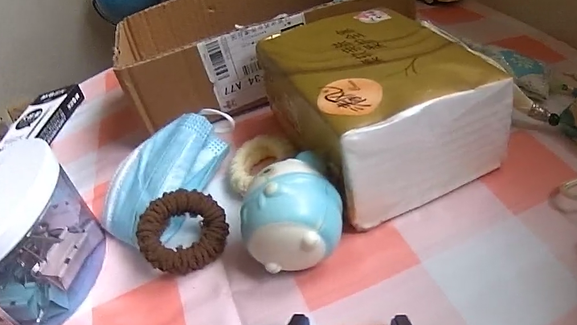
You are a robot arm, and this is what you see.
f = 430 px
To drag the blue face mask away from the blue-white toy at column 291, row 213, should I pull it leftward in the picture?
Yes.
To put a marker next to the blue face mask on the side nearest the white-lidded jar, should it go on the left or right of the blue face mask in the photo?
Left.
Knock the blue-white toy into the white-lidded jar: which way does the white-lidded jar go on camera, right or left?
Left.
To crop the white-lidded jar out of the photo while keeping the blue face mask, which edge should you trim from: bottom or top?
Bottom.
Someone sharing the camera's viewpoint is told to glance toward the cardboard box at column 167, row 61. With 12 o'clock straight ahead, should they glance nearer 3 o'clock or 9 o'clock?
9 o'clock.
